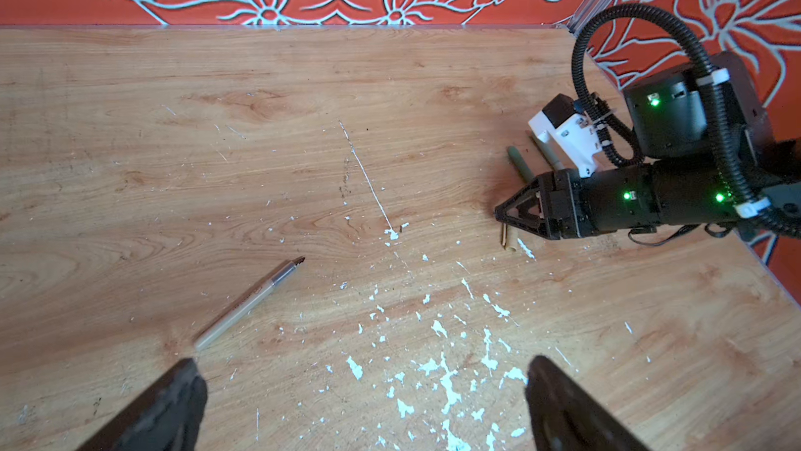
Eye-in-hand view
> How far forward, along the gripper's axis, is the tan pen cap near (x=508, y=241) from the tips of the jaws? (in centimeters)
Approximately 28.6 cm
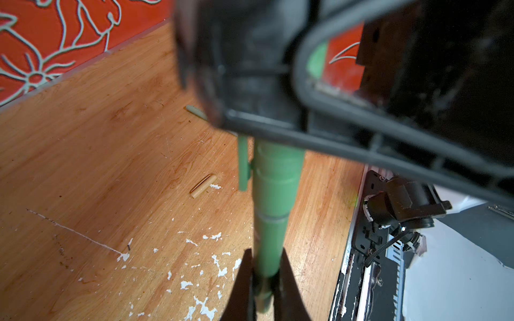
> How far forward, along the gripper's axis, is the tan cap near (x=203, y=186) from the tips of the jaws? (in centimeters)
Approximately 23.1 cm
